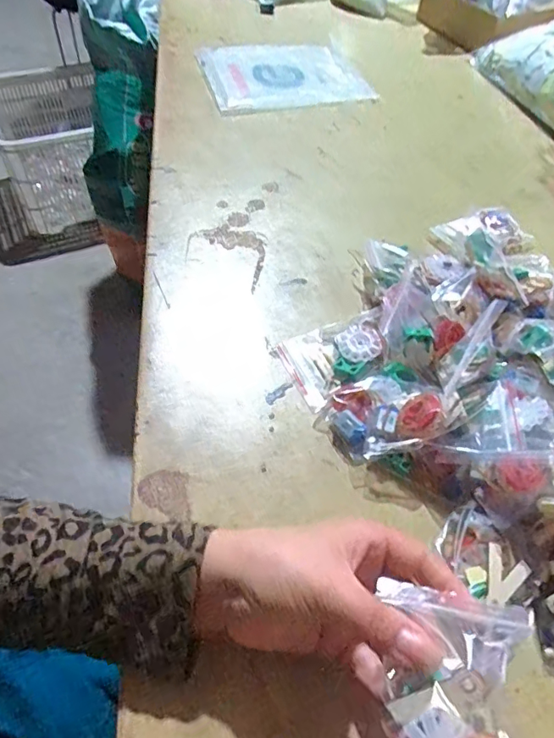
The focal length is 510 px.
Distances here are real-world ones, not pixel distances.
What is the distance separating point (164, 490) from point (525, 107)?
31.48 inches

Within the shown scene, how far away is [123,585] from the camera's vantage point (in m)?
0.297

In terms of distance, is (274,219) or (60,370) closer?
(274,219)

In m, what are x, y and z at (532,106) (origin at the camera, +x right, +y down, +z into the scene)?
(0.393, -0.405, 0.778)

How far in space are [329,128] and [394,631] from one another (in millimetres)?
661

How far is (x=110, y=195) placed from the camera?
125.1cm

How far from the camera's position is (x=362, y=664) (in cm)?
30.1

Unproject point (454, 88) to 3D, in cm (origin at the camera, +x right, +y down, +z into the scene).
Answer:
(28.1, -44.5, 80.1)

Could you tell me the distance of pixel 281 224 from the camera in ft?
1.926

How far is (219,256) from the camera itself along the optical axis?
0.558m

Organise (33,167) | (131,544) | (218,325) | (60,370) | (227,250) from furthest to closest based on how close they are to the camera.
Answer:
(33,167) > (60,370) > (227,250) > (218,325) > (131,544)

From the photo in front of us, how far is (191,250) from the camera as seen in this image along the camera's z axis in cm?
55.8

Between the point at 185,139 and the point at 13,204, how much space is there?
1.092 m

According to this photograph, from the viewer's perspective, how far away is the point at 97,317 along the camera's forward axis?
1.457 meters

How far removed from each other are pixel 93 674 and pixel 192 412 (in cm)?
25.4

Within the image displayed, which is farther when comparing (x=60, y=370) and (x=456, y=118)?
(x=60, y=370)

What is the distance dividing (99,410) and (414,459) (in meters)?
1.094

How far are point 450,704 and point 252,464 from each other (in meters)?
0.215

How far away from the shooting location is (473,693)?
0.236m

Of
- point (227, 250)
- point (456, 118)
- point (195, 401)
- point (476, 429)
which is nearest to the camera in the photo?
point (476, 429)

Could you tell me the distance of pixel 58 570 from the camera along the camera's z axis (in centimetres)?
30.0

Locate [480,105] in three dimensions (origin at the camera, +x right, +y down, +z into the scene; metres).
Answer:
(0.310, -0.402, 0.770)

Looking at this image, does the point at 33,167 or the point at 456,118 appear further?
the point at 33,167
